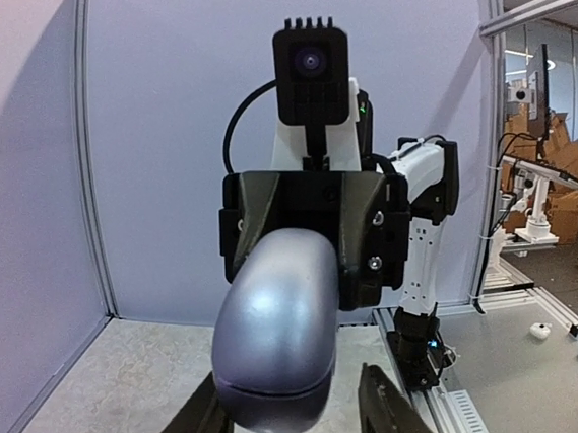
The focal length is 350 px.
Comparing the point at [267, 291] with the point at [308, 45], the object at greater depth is the point at [308, 45].
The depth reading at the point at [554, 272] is 99 in.
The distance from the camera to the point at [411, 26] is 27 in.
